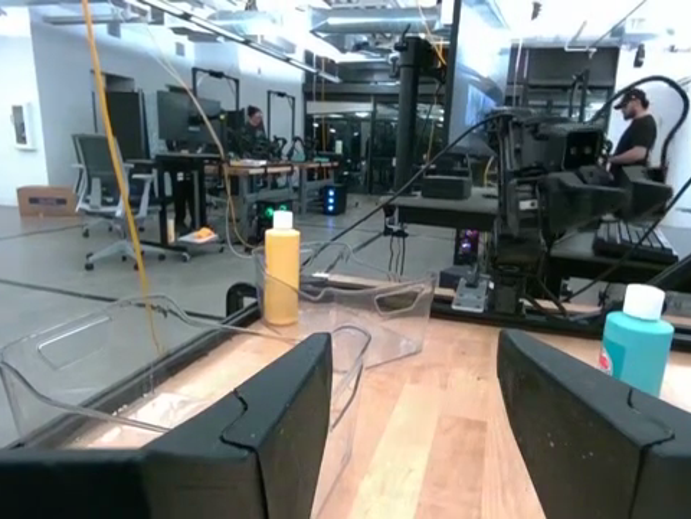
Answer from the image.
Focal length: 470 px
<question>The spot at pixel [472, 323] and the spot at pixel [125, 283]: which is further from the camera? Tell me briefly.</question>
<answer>The spot at pixel [125, 283], I'd say.</answer>
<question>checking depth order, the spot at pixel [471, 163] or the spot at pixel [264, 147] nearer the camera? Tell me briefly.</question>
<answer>the spot at pixel [471, 163]</answer>
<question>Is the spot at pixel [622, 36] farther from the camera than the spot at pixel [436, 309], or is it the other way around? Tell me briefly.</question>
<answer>It's the spot at pixel [622, 36].</answer>
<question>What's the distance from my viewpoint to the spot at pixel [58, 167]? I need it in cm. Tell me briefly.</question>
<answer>Maybe 582 centimetres.</answer>
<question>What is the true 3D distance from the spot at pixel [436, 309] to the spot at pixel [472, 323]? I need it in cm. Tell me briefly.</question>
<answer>About 6 centimetres apart.</answer>
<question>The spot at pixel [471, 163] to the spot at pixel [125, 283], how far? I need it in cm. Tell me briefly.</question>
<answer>311 centimetres or so.</answer>
